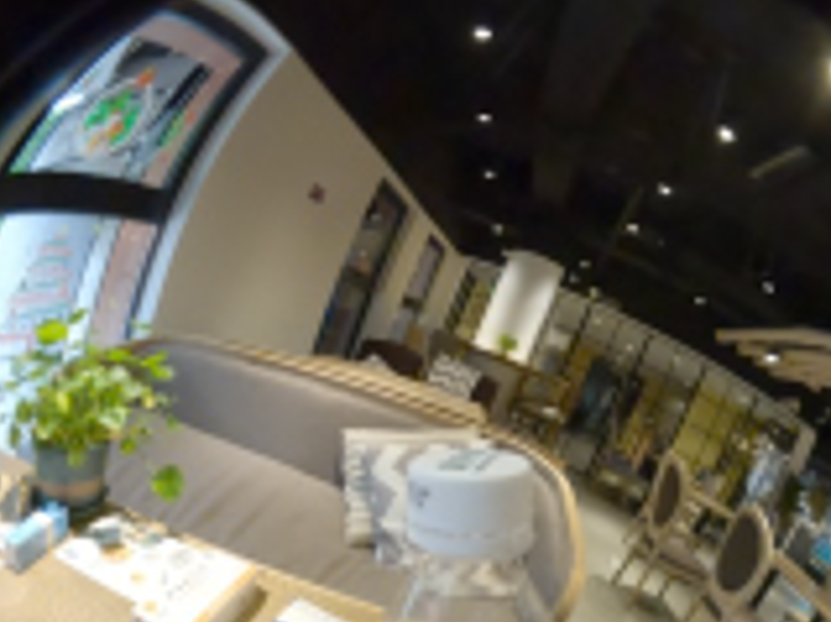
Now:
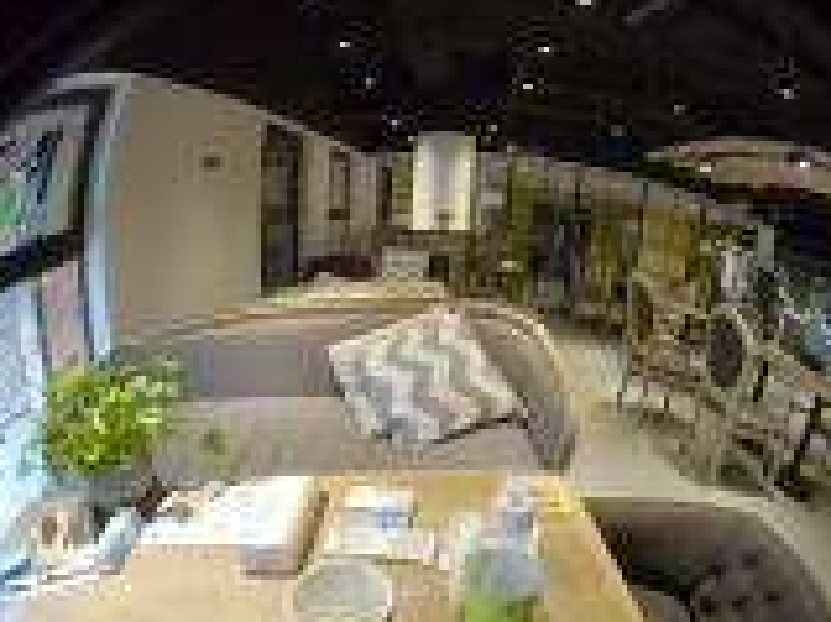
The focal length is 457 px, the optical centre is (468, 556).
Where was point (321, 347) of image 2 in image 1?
[339, 427]
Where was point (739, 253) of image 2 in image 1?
[773, 454]
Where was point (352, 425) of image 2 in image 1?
[339, 522]
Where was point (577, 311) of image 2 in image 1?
[601, 477]
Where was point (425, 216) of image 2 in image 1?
[490, 337]
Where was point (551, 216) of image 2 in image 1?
[605, 376]
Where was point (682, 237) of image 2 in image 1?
[723, 428]
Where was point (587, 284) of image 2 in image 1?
[619, 453]
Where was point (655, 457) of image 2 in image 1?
out of view
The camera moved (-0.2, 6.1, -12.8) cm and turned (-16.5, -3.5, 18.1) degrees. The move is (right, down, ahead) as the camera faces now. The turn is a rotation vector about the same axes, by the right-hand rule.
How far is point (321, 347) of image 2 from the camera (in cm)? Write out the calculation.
In image 1: (339, 427)
Lens distortion: too large to triangulate
Depth ≈ 139.7 cm
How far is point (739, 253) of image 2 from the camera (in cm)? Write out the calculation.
In image 1: (773, 454)
Lens distortion: too large to triangulate
Depth ≈ 453.3 cm
